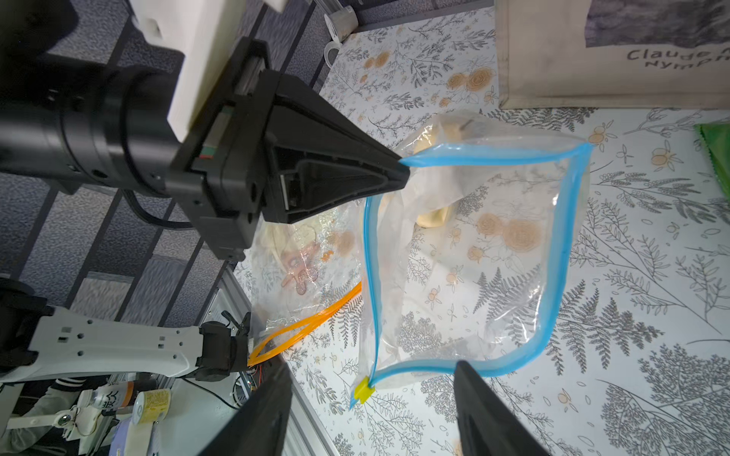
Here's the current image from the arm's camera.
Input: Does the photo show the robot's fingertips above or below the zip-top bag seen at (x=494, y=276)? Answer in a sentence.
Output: In the photo, the robot's fingertips are below the zip-top bag seen at (x=494, y=276).
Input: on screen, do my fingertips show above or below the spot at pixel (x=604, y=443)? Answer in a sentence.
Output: The fingertips appear above the spot at pixel (x=604, y=443) in the photo.
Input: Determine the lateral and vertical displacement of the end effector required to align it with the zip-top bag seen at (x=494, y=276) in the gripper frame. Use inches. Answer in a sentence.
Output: The sideways and vertical offset from the gripper's axis to the zip-top bag seen at (x=494, y=276) is 6.0 inches right and 4.0 inches down.
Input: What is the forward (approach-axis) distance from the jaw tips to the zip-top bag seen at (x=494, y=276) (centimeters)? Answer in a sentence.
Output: The fingertips would draw even with the zip-top bag seen at (x=494, y=276) after a forward move of 19.7 centimeters.
